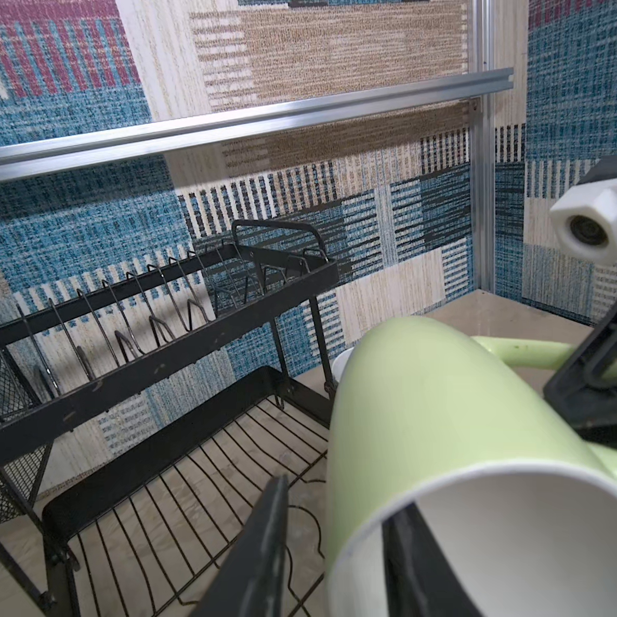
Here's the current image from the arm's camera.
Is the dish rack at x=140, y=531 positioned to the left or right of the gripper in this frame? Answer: left
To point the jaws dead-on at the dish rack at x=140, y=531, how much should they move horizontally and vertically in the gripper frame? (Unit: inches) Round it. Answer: left 8 inches and down 12 inches
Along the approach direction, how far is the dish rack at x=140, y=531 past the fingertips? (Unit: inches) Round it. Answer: ~7 inches
